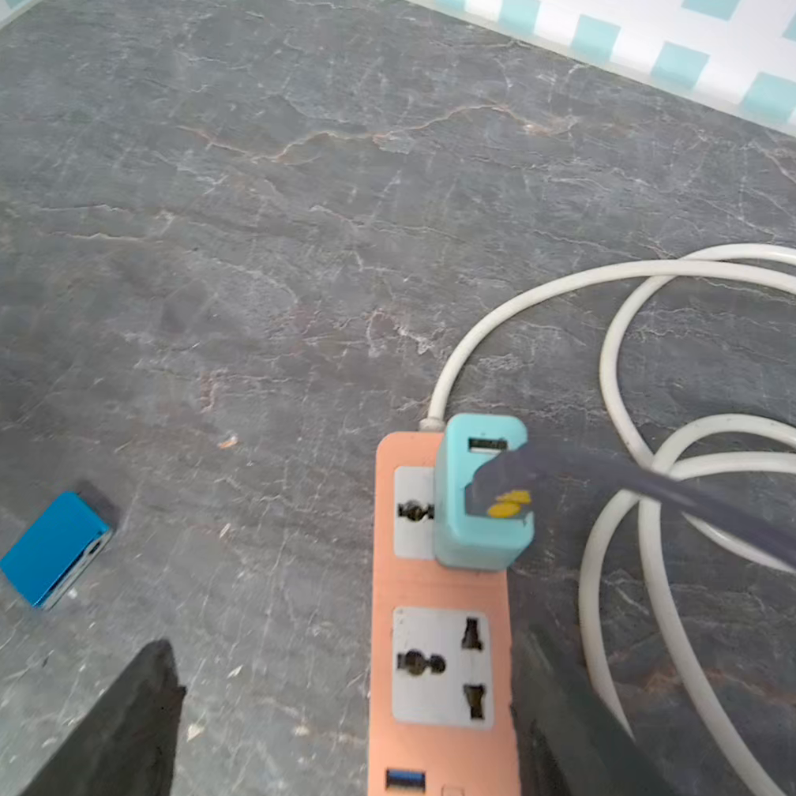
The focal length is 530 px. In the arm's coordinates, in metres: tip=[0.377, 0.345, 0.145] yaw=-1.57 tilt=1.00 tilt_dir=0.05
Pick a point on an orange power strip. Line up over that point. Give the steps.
Orange power strip: at (443, 760)
Going straight down, the gripper lands at: (360, 703)
Offset right in the picture ≈ 0.028 m
Offset up in the picture ≈ -0.015 m
Picture right, in the arm's axes = (cos(yaw), sin(yaw)) = (cos(-1.57), sin(-1.57)) = (0.001, -1.000)
Picture up, in the arm's axes = (-sin(yaw), cos(yaw)) = (1.000, 0.001)
Move = offset right × picture right + offset up × picture up = 0.028 × (0.001, -1.000) + (-0.015) × (1.000, 0.001) = (-0.015, -0.028) m
Target = tip + move = (0.377, 0.345) + (-0.015, -0.028) = (0.362, 0.317) m
Distance to move = √((-0.015)² + (-0.028)²) = 0.032 m
Lined up before the move (within 0.02 m)? 0.032 ≥ 0.02, so no
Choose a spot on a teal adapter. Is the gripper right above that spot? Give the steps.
Teal adapter: at (474, 542)
Going straight down, the gripper lands at: (360, 703)
Offset right in the picture ≈ 0.037 m
Offset up in the picture ≈ 0.038 m
Picture right, in the arm's axes = (cos(yaw), sin(yaw)) = (cos(-1.57), sin(-1.57)) = (0.001, -1.000)
Picture up, in the arm's axes = (-sin(yaw), cos(yaw)) = (1.000, 0.001)
Move = offset right × picture right + offset up × picture up = 0.037 × (0.001, -1.000) + 0.038 × (1.000, 0.001) = (0.038, -0.037) m
Target = tip + move = (0.377, 0.345) + (0.038, -0.037) = (0.415, 0.308) m
Distance to move = √(0.038² + (-0.037)²) = 0.053 m
Lined up (within 0.02 m)? 0.053 ≥ 0.02, so no
